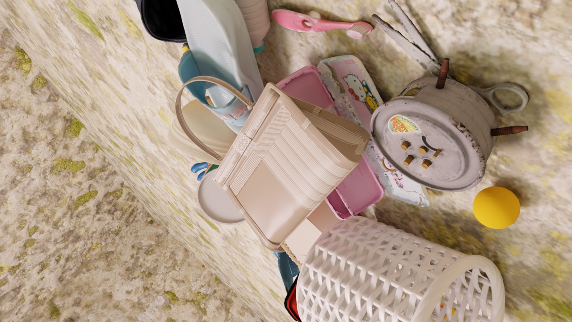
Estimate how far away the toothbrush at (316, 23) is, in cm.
41.5
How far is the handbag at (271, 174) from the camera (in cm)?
45.7
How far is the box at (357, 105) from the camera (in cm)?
46.9
